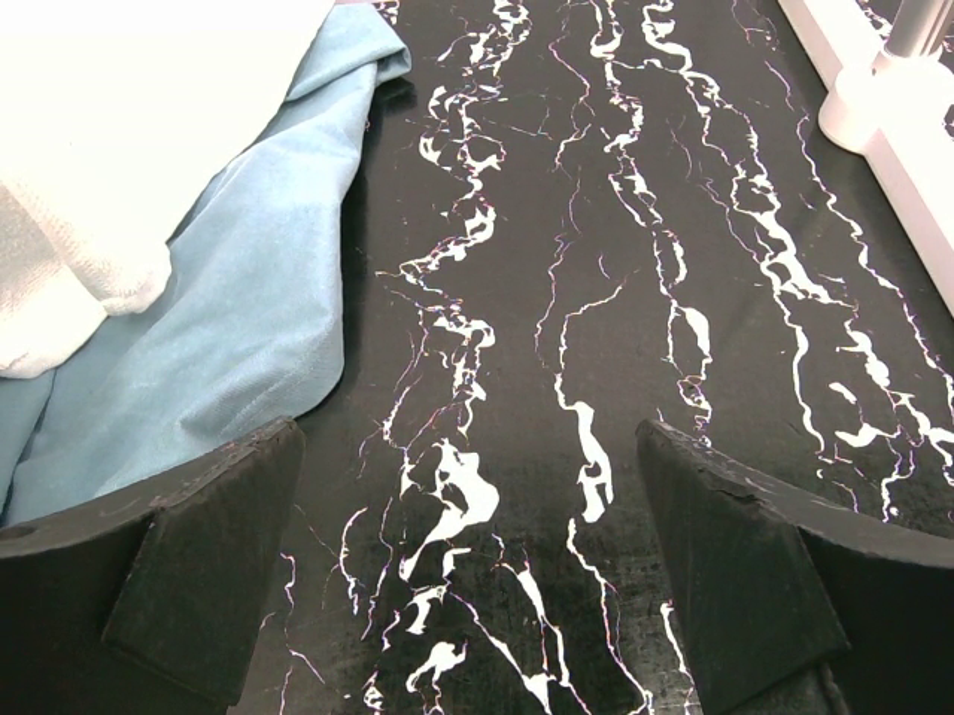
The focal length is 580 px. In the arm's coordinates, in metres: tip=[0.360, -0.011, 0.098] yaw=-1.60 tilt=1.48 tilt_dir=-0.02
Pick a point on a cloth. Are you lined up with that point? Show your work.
Cloth: pixel (233, 350)
Going straight down, the gripper lands at: (496, 546)
Offset right in the image ≈ -0.117 m
Offset up in the image ≈ 0.085 m
Image right, in the arm's axes = (cos(yaw), sin(yaw)) = (cos(-1.60), sin(-1.60)) = (-0.029, -1.000)
Image up, in the arm's axes = (-sin(yaw), cos(yaw)) = (1.000, -0.029)
Move = offset right × image right + offset up × image up = -0.117 × (-0.029, -1.000) + 0.085 × (1.000, -0.029) = (0.088, 0.115) m
Goal = tip + move = (0.360, -0.011) + (0.088, 0.115) = (0.448, 0.104) m
Length of the move = √(0.088² + 0.115²) = 0.145 m
Lined up (within 0.02 m)? 0.145 ≥ 0.02, so no
